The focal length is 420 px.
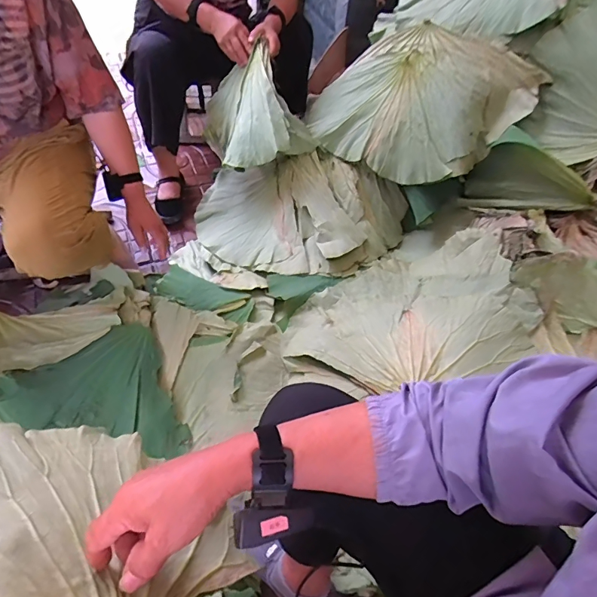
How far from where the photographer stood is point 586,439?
27.5cm

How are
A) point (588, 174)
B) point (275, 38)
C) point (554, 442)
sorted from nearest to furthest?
point (554, 442) < point (588, 174) < point (275, 38)

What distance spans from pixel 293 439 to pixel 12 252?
680 mm

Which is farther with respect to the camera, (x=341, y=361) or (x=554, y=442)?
(x=341, y=361)

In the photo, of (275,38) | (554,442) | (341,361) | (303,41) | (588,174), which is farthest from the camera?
(303,41)

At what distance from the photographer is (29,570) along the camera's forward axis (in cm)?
35.9

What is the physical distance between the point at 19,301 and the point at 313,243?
0.815 meters

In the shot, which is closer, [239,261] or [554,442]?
[554,442]

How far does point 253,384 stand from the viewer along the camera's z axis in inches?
37.88

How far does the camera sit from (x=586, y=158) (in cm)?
102.9

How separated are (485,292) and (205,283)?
710 millimetres

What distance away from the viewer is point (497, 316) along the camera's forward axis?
0.930 metres

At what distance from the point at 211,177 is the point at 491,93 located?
91.5cm

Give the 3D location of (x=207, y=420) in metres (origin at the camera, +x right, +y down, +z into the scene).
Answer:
(-0.200, 0.269, 0.933)

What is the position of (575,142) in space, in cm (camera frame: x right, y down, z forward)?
(66.9, -37.8, 102.1)

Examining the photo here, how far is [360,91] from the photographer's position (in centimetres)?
115.1

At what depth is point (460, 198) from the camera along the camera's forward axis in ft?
3.945

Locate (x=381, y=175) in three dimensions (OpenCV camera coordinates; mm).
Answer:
(229, -339, 1162)

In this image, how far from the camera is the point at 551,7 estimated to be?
37.94 inches

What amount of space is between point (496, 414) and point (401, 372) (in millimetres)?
561

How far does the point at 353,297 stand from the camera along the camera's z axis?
107.9 cm

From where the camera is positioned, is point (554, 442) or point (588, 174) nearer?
point (554, 442)

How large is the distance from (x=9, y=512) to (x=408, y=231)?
3.659ft
